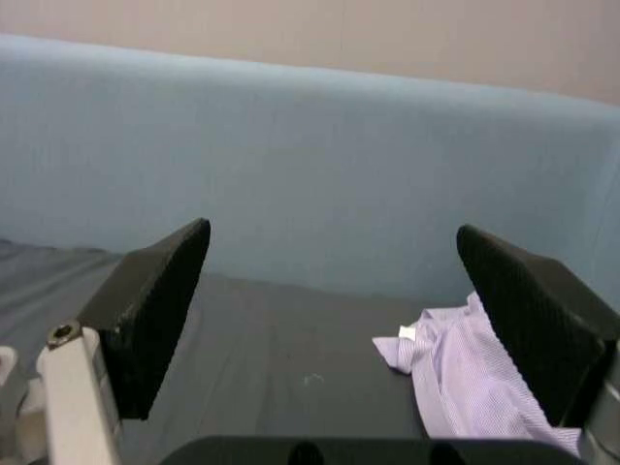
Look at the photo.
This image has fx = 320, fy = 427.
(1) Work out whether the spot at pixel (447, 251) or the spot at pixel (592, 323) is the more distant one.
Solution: Looking at the spot at pixel (447, 251) and the spot at pixel (592, 323), the one further back is the spot at pixel (447, 251).
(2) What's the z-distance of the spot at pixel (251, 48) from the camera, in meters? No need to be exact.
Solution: The camera is separated from the spot at pixel (251, 48) by 0.73 m.
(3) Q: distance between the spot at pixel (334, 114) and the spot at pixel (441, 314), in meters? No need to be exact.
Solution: The spot at pixel (334, 114) and the spot at pixel (441, 314) sit about 0.36 m from each other.
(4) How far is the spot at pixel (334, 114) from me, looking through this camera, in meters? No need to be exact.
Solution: The scene depth at the spot at pixel (334, 114) is 0.66 m.
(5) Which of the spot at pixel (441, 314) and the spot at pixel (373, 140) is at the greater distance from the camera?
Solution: Given the spot at pixel (441, 314) and the spot at pixel (373, 140), the farther one from the lens is the spot at pixel (373, 140).
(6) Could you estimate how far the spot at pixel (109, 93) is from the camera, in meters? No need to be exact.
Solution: The distance from the camera to the spot at pixel (109, 93) is 0.66 m.
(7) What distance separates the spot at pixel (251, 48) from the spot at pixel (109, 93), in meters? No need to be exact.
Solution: The 3D distance between the spot at pixel (251, 48) and the spot at pixel (109, 93) comes to 0.32 m.
